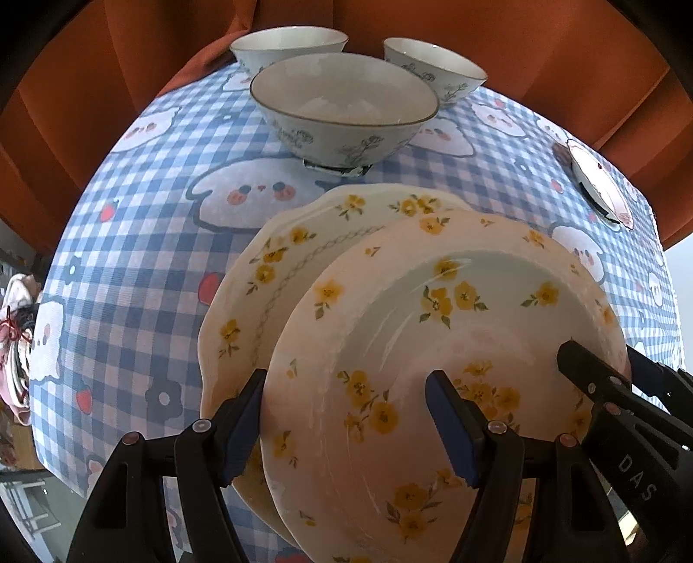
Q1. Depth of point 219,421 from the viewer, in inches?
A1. Estimated at 3.0 in.

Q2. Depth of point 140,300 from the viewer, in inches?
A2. Estimated at 5.6 in.

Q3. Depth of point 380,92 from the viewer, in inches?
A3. Estimated at 6.5 in.

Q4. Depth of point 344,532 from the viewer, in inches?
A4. Estimated at 3.1 in.

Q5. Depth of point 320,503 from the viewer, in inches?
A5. Estimated at 3.2 in.

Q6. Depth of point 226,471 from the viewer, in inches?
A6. Estimated at 2.5 in.

